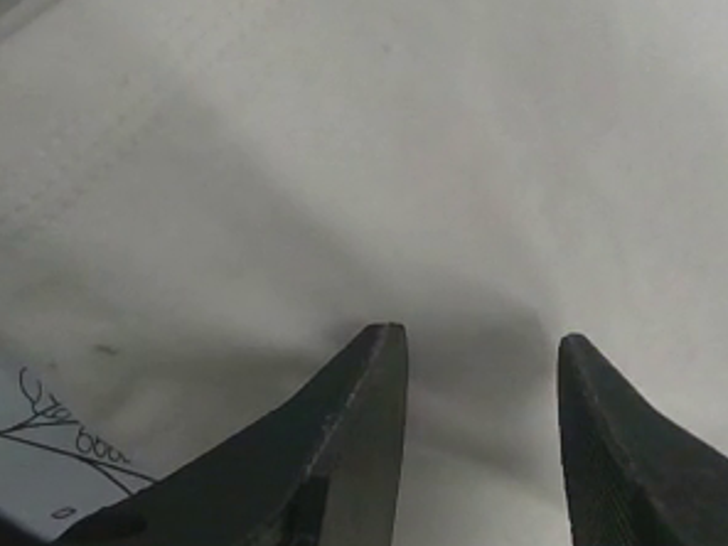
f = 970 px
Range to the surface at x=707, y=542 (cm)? Around 6.9 centimetres.
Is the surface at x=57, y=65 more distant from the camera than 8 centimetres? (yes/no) Yes
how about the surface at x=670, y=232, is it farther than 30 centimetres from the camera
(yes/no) No
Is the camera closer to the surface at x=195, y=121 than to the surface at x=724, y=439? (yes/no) Yes
